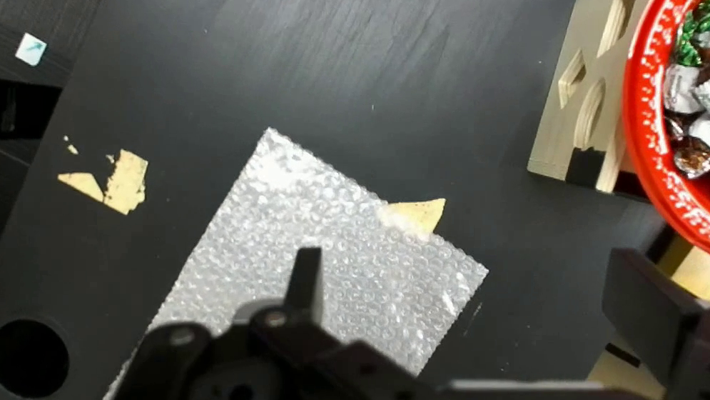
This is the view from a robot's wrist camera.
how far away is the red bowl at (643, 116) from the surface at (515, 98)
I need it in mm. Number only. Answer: 185
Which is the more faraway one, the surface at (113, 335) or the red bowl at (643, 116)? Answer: surface at (113, 335)
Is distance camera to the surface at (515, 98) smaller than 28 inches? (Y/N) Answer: Y
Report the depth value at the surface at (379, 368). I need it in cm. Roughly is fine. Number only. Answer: 9
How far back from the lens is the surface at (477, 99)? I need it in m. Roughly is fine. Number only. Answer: 0.42
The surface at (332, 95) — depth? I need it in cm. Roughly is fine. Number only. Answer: 43
